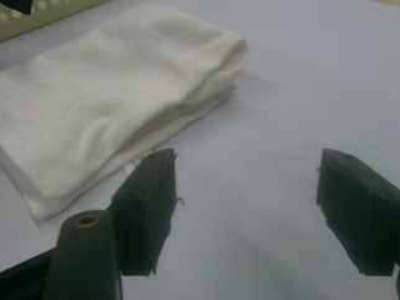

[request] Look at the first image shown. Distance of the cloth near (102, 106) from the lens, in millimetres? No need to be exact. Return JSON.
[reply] {"estimate_mm": 183}
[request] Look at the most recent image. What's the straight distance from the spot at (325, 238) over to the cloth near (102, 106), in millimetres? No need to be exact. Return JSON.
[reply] {"estimate_mm": 157}
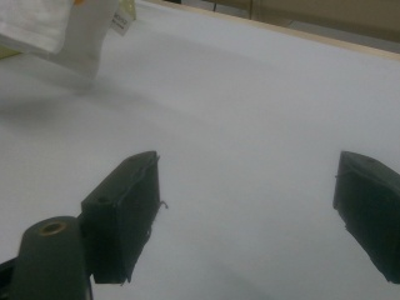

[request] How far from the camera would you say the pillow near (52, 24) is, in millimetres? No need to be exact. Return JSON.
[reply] {"estimate_mm": 215}
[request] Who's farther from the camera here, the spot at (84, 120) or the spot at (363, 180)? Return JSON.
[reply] {"estimate": "spot at (84, 120)"}
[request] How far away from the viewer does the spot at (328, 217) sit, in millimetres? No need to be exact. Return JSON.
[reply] {"estimate_mm": 167}
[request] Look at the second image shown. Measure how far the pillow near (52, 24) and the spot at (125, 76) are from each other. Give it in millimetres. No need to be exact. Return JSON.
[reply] {"estimate_mm": 112}
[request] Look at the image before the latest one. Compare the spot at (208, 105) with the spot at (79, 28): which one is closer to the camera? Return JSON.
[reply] {"estimate": "spot at (208, 105)"}
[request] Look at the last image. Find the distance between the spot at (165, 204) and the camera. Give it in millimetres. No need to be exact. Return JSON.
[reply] {"estimate_mm": 175}
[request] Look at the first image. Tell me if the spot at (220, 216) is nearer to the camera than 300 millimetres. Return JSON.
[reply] {"estimate": true}
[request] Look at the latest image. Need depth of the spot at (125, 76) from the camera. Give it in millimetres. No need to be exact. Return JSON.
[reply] {"estimate_mm": 324}
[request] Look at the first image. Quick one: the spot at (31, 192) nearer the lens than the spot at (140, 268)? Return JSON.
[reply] {"estimate": false}
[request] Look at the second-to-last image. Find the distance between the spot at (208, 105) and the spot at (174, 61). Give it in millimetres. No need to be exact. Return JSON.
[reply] {"estimate_mm": 43}
